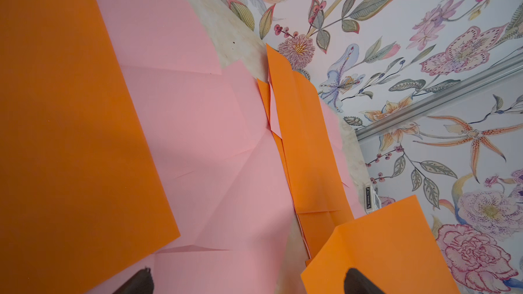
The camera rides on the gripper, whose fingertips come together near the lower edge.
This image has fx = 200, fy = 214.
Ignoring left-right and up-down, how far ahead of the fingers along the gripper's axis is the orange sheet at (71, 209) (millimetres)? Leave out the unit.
31
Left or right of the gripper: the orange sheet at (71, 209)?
left
